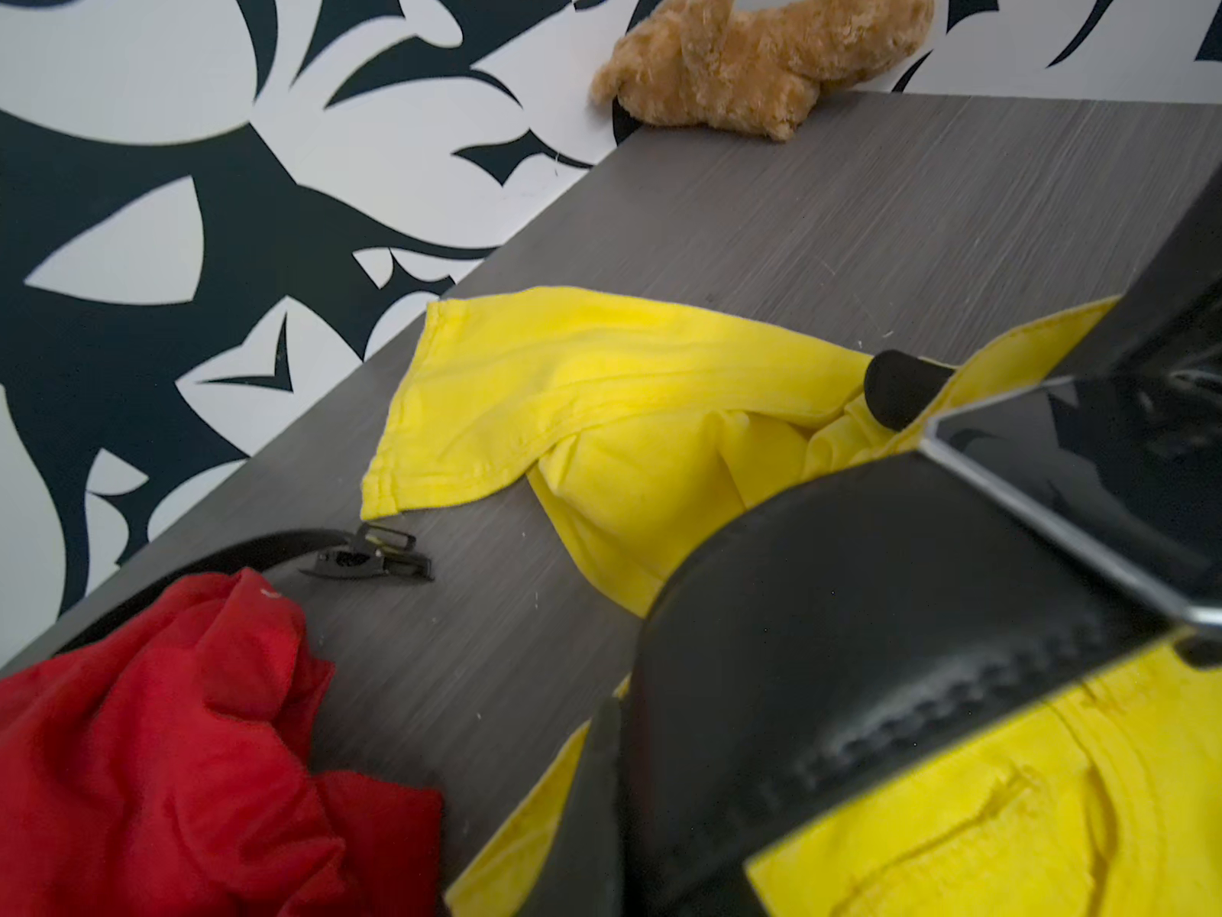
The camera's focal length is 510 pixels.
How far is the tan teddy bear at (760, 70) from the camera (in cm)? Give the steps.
Physical size ≈ 28.1 cm
Opposite edges: (599, 70), (885, 70)
Apparent size = 885 - 599 = 286 px
Depth = focal length * physical size / apparent size = 510 * 28.1 / 286 = 50.1 cm
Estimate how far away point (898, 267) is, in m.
0.36
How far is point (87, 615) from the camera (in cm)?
38.0
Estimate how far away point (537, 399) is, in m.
0.31
